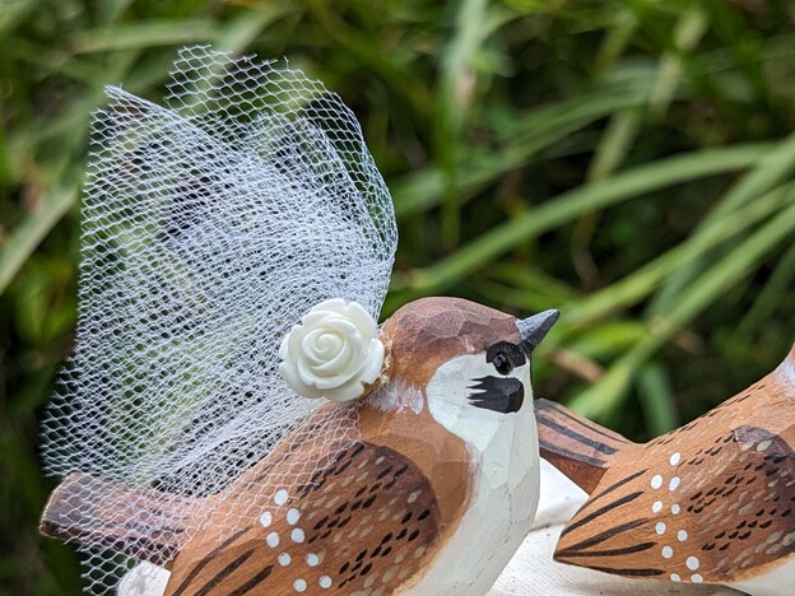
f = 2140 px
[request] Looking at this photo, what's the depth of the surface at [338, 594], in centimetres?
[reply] 37.1 cm
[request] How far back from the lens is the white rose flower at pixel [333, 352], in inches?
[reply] 14.4 in
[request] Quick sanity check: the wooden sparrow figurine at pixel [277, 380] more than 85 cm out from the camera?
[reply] Nope
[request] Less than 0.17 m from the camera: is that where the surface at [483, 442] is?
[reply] Nope
